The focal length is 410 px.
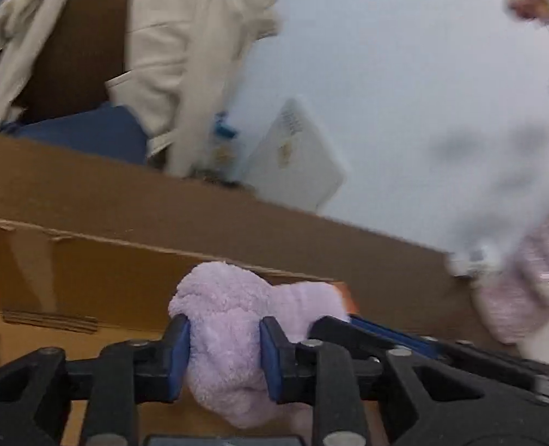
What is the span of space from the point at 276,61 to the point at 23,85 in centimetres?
99.9

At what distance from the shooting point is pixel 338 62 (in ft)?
3.718

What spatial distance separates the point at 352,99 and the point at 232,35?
43.5cm

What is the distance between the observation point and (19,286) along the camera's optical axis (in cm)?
17.6

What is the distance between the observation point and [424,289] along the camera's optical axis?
0.482 metres

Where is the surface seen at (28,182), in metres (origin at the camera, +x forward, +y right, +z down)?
(0.261, -0.181, -0.031)

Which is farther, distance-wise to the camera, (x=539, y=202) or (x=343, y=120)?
(x=343, y=120)

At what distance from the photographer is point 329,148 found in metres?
1.090

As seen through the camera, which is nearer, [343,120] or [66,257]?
[66,257]

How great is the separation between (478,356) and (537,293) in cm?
40.6

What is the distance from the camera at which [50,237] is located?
165 millimetres

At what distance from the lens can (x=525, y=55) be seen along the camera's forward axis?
637 mm

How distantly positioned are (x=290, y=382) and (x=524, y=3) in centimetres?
55.9

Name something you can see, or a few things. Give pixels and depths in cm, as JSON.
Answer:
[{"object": "open cardboard box", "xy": [22, 249], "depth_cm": 16.2}, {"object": "lilac plush cloth", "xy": [229, 352], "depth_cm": 13.0}]

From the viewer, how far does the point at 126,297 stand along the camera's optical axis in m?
0.208

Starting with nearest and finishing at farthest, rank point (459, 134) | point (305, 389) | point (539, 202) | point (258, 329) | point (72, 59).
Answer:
point (305, 389) < point (258, 329) < point (539, 202) < point (72, 59) < point (459, 134)

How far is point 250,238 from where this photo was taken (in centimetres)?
36.2

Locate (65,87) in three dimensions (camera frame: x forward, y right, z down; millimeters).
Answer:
(699, -408, -272)
